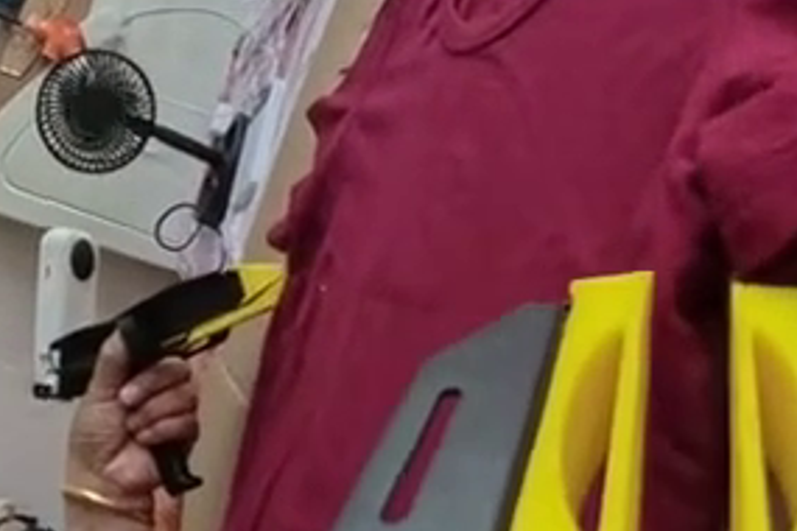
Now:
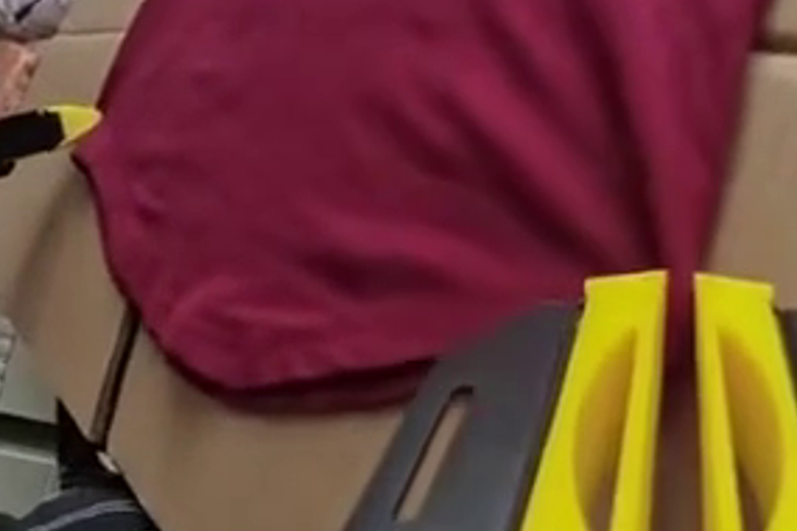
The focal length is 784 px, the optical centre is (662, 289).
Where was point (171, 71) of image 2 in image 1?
[274, 509]
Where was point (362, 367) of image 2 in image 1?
out of view
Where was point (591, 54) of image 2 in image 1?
out of view
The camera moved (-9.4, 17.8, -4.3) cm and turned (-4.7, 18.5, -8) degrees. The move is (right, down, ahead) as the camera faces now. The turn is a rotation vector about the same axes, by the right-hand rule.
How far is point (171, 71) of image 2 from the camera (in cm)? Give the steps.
Match in image 1: (274, 509)
Lens distortion: too large to triangulate
Depth ≈ 37.7 cm
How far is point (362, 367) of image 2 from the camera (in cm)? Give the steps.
Match in image 1: out of view, so can't triangulate
Depth ≈ 23.4 cm
